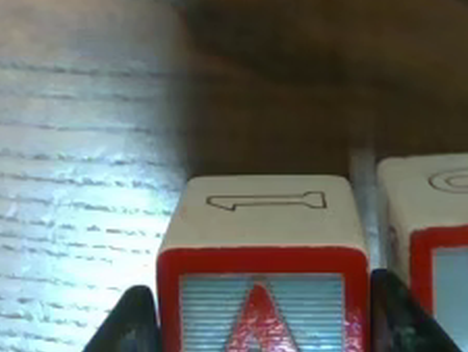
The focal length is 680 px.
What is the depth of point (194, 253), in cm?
8.6
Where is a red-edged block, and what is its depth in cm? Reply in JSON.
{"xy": [261, 261], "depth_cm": 8.6}
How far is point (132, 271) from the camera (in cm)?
12.7
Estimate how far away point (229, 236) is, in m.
0.090
